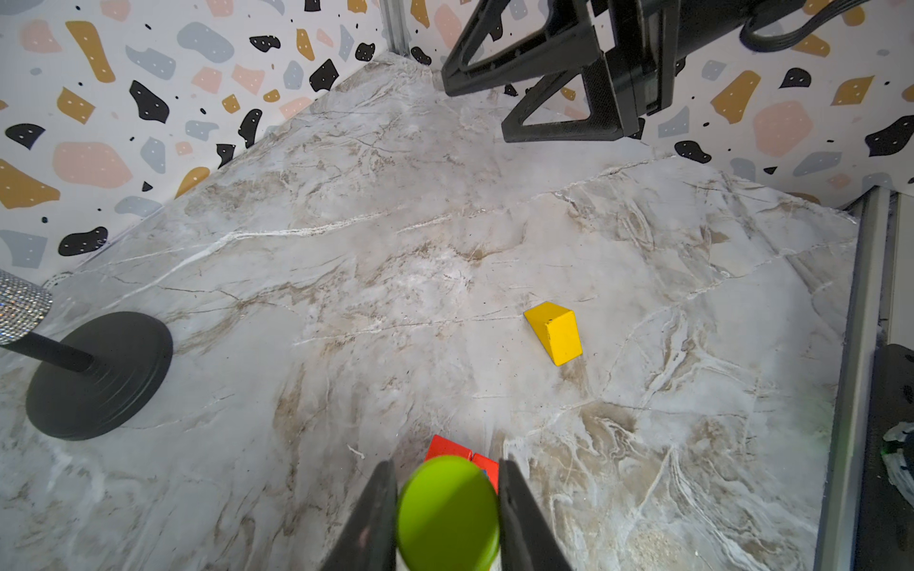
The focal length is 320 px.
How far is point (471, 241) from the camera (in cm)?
36.7
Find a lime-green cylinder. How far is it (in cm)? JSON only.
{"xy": [448, 515], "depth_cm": 7.7}
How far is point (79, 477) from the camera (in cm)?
26.9
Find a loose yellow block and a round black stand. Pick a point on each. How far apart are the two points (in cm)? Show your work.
Loose yellow block: at (555, 332), depth ~ 28.5 cm
Round black stand: at (94, 376), depth ~ 29.1 cm
Gap in the image plane ~ 41.7 cm
Depth gap = 29.1 - 28.5 = 0.6 cm
Distance = sqrt(gap in the image plane**2 + depth gap**2) = sqrt(41.7**2 + 0.6**2) = 41.7 cm
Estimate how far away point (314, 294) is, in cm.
34.3
